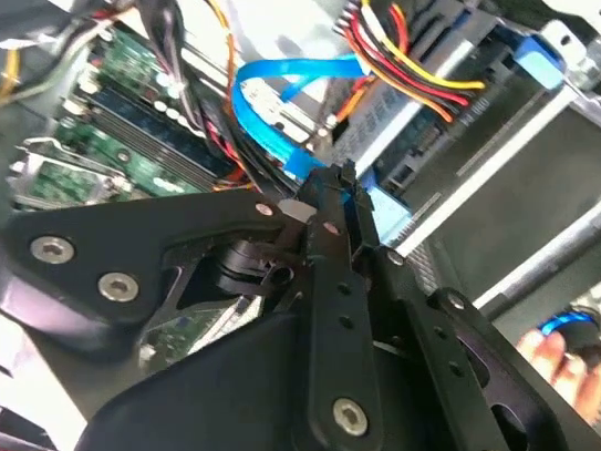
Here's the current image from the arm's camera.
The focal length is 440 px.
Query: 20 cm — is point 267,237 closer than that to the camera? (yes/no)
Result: yes
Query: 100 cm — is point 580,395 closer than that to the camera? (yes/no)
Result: yes
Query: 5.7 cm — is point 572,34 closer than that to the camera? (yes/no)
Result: no
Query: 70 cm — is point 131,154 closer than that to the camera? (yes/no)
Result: yes
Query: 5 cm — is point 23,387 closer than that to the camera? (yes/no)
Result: no
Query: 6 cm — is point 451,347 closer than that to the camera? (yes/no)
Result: no
